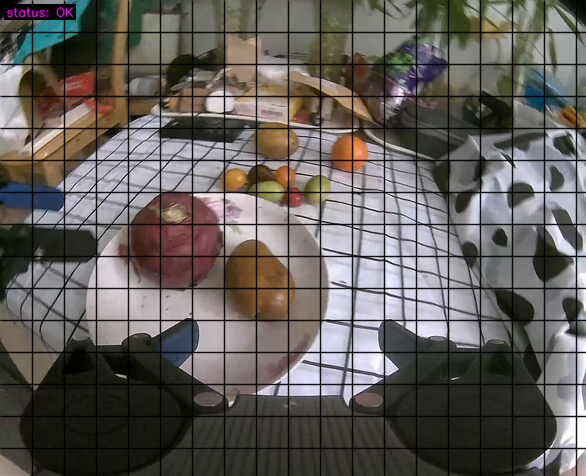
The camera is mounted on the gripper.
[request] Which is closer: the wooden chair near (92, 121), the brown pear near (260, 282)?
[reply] the brown pear
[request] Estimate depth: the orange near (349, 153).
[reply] 34.3 cm
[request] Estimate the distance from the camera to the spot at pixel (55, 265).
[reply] 22.5 cm
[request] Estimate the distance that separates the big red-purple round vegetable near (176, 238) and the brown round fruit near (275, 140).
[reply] 22.6 cm
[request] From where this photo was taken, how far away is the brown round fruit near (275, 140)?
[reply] 34.5 cm
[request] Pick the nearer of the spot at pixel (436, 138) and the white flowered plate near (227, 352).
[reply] the white flowered plate near (227, 352)
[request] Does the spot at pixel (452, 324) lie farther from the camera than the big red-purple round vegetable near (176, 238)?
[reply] yes
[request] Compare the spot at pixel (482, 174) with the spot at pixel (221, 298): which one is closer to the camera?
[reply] the spot at pixel (221, 298)
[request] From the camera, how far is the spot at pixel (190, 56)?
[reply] 75.1 cm
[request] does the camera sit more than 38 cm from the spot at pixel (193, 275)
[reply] no
